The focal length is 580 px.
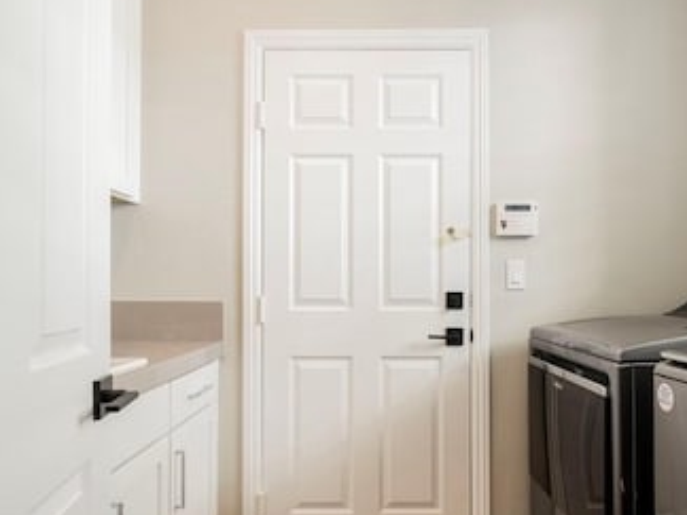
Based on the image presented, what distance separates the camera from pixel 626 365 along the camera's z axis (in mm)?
1375

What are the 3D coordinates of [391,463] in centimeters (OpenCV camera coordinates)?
(19, 80, 222)

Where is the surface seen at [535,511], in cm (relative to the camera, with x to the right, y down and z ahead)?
(71, 94, 207)

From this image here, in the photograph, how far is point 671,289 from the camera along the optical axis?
2.22m

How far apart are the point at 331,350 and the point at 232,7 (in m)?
1.40

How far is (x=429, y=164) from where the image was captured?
7.49 feet

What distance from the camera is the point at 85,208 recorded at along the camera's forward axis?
102 cm

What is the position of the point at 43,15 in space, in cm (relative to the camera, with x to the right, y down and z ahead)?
(-43, -34, 87)

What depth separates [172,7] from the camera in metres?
2.35

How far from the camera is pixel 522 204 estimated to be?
2.25 meters

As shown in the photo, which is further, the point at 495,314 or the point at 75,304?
the point at 495,314

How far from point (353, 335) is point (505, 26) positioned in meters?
1.36

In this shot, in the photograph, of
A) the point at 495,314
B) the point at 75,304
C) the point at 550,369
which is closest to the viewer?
the point at 75,304

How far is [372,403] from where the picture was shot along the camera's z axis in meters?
2.24

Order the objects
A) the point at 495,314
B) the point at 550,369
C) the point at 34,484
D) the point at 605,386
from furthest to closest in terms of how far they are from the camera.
the point at 495,314 > the point at 550,369 > the point at 605,386 > the point at 34,484

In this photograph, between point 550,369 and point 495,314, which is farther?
point 495,314

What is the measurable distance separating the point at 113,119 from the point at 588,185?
1.78m

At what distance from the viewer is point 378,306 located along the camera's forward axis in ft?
7.44

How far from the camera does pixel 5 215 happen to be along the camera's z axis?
76 centimetres

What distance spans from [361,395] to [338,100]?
3.78 ft

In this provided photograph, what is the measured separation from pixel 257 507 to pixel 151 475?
0.80 m

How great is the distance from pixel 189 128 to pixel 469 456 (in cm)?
168
